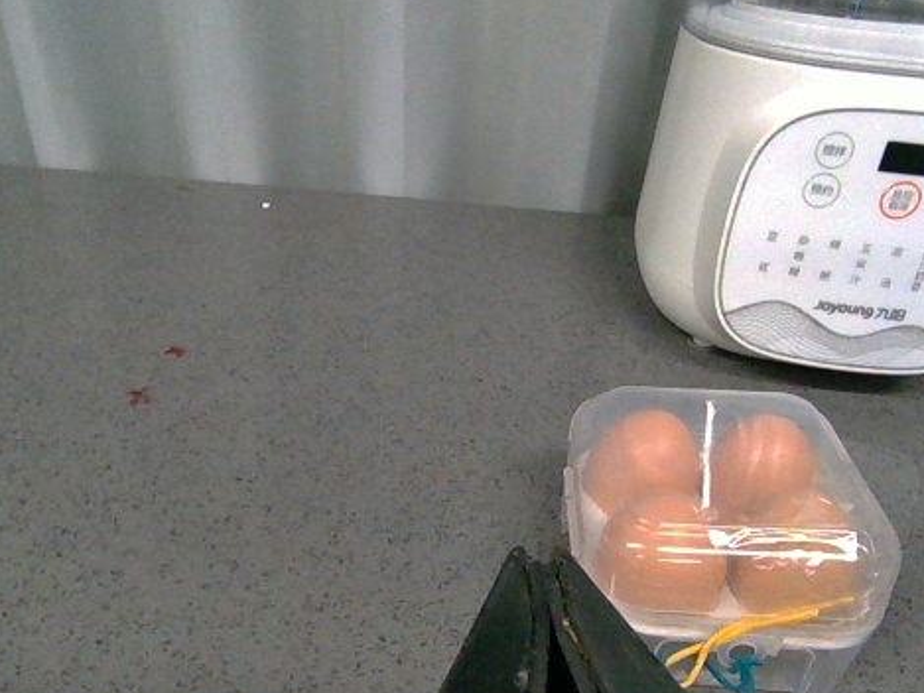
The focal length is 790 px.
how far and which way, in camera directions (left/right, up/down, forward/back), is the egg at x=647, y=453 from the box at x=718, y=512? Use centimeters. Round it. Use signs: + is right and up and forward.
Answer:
-2, 2, 3
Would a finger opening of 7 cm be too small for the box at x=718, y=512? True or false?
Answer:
True
